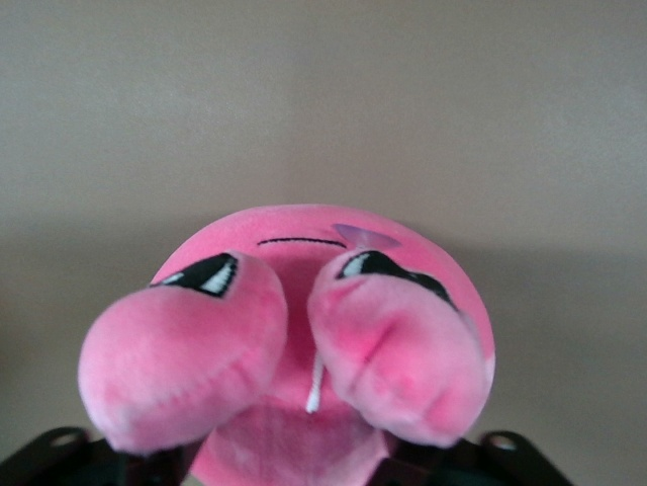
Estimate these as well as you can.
1. Let me know whether pixel <598, 444> is farther from the camera than 53cm.
No
2. Let me know whether pixel <32, 67> is farther from the camera than 50cm.
No
3. Let me know whether pixel <271, 34> is farther from the camera than 47cm.
No
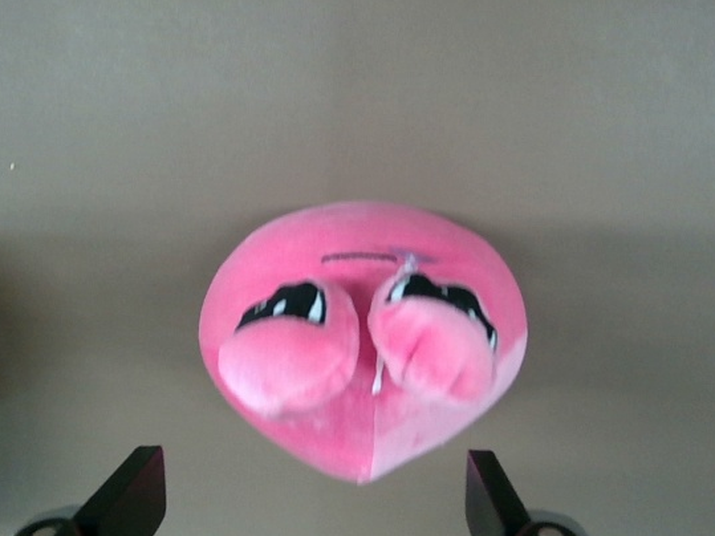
4. Let me know whether pixel <573, 373> is farther from the camera than 20cm.
Yes
5. Let me know whether pixel <421, 128> is farther from the camera than 72cm.
No
6. Let me know whether pixel <545, 44> is farther from the camera than 61cm.
No
